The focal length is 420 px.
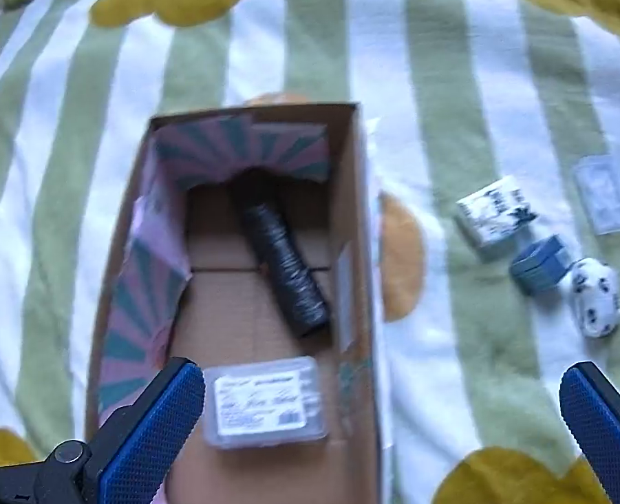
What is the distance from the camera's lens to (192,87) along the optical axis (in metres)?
0.417

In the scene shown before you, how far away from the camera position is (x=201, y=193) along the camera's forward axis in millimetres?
378

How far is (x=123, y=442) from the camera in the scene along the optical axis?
0.255 feet

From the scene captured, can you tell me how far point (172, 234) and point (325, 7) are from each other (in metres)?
0.306

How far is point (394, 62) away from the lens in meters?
0.417

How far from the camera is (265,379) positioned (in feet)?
0.937

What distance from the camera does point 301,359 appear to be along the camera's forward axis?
0.954ft

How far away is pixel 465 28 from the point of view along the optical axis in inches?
15.87

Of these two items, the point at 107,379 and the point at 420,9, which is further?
the point at 420,9

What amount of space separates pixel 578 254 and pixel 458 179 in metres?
0.137

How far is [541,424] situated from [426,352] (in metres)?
0.111

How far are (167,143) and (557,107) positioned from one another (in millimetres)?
390

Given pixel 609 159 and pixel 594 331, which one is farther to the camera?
pixel 609 159

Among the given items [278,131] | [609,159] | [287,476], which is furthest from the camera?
[609,159]

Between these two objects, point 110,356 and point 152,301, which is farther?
point 152,301

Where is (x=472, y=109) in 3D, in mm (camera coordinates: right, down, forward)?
(163, -148, 393)

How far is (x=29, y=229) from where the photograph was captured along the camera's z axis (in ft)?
1.237

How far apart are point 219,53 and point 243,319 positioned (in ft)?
0.956

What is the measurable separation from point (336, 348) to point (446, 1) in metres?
0.396

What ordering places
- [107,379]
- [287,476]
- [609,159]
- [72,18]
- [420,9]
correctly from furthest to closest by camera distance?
[72,18]
[420,9]
[609,159]
[287,476]
[107,379]

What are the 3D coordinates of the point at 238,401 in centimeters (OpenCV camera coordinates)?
(-5.2, 10.3, 27.9)

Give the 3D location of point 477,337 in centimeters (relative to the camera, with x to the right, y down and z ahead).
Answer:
(13.6, 7.1, 32.3)

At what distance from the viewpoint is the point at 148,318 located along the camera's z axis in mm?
293
